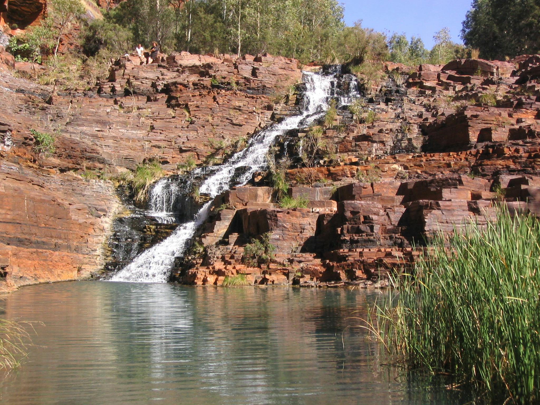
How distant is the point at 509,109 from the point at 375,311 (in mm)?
23959

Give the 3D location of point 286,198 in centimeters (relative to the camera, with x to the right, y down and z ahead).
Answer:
(66, -17, 2089)

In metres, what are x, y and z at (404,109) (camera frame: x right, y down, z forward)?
(9.09, -6.29, 35.66)

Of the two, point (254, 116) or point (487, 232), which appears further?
point (254, 116)

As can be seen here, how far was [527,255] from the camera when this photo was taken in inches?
185

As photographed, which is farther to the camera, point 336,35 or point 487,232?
point 336,35

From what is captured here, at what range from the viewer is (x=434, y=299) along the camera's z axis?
5.79 m

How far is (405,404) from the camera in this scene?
15.5 feet

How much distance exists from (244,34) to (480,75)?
21.2m

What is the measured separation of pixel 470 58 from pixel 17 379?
2089 inches

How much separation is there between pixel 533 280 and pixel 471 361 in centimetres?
108

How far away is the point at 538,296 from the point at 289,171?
65.9 ft

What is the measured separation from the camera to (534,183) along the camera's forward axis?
1853 centimetres

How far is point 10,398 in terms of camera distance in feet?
16.1

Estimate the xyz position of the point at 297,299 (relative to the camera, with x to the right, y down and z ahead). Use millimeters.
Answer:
(669, 2367, 12906)

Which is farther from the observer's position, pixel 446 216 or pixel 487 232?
pixel 446 216

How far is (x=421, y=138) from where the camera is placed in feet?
97.0

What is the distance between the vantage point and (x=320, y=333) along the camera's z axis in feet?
26.5

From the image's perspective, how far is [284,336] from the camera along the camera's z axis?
26.3ft

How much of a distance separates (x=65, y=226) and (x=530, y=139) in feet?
68.6

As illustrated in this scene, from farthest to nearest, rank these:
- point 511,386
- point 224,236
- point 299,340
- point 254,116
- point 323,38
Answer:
point 323,38, point 254,116, point 224,236, point 299,340, point 511,386

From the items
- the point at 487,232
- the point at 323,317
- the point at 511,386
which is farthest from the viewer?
the point at 323,317

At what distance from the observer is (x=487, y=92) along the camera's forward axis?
37.8 metres
